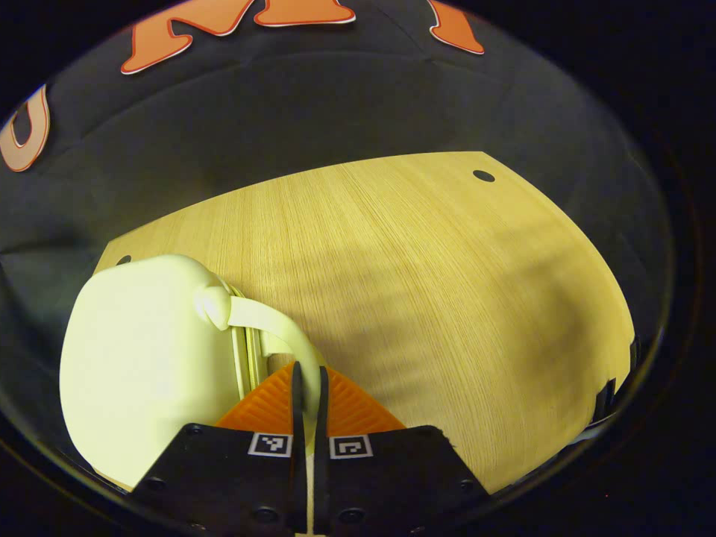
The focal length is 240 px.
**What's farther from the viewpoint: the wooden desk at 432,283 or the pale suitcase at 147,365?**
wooden desk

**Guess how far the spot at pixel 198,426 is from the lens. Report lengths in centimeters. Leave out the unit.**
5.4

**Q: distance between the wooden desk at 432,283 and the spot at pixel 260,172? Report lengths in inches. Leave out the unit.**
15.2

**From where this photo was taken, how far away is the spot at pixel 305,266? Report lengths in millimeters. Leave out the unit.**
304

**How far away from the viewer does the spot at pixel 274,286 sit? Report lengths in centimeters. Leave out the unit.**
28.7

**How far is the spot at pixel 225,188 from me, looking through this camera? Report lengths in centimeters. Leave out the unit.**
40.0

